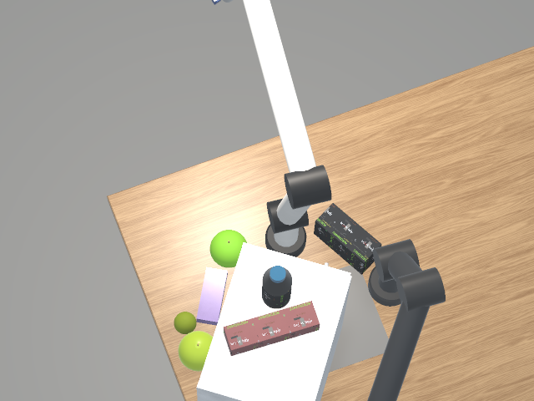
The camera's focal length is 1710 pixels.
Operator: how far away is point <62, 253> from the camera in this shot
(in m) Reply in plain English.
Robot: 4.47 m or so.
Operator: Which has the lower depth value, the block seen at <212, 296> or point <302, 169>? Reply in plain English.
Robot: The nearer one is point <302, 169>.
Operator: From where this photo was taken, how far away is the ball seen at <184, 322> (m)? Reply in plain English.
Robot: 3.57 m from the camera.
